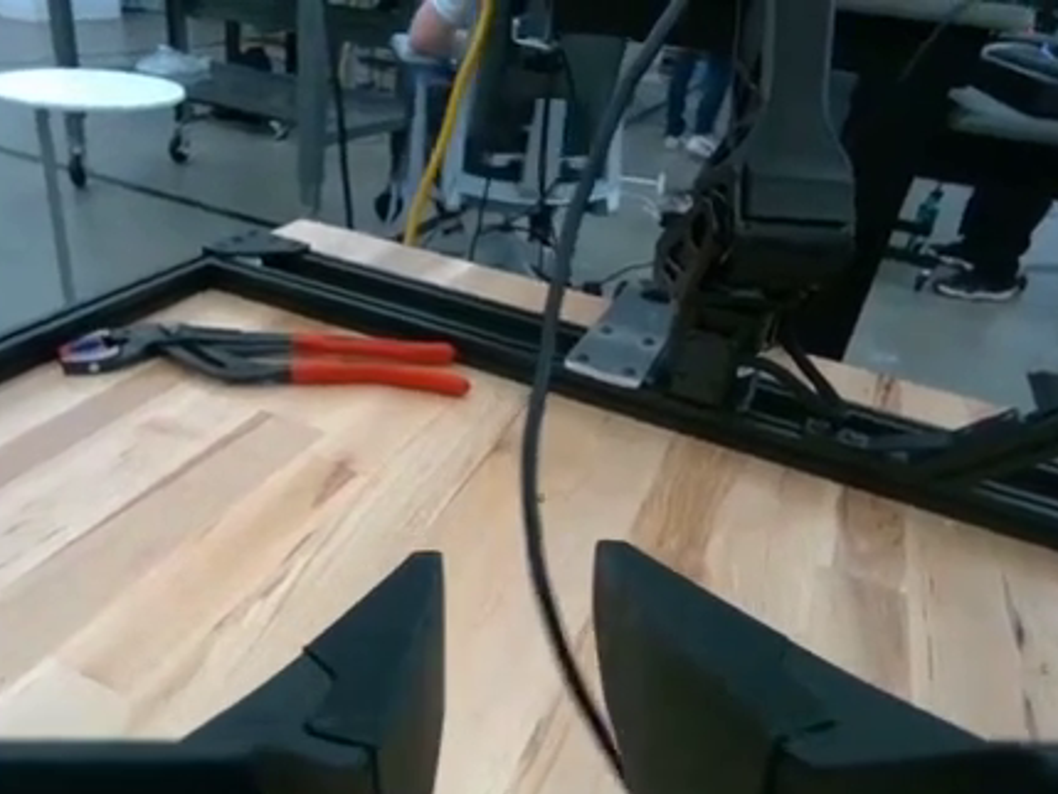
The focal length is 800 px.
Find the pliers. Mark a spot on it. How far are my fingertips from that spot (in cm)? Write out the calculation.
Where the fingertips would meet: at (517, 591), depth ≈ 11.0 cm
Pliers: at (247, 358), depth ≈ 52.1 cm
Ahead = object depth - fingertip depth = 52.1 - 11.0 = 41.1 cm
Right of the fingertips ≈ -13.7 cm
Down from the fingertips ≈ -8.0 cm
Total distance = √(ahead² + right² + down²) = √(41.1² + (-13.7)² + (-8.0)²) = 44.1 cm
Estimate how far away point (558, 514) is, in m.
0.430
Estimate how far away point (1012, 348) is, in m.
2.571
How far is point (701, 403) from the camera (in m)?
0.506
